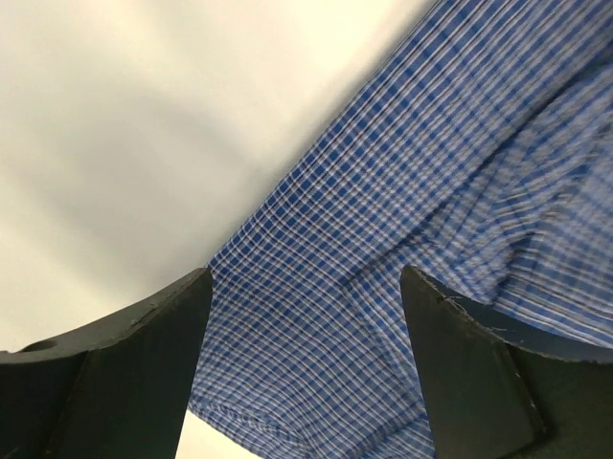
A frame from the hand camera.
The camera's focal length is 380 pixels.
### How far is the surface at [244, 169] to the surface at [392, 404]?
Just about 7in.

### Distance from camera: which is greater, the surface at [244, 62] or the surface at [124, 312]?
I'd go with the surface at [244, 62].

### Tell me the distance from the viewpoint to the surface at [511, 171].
I'd estimate 7in.

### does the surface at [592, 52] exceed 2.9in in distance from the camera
Yes

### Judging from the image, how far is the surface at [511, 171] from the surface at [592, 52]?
approx 2in

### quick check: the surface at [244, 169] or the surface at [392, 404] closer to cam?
Closer: the surface at [244, 169]

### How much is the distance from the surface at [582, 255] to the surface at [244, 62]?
It's about 7in.

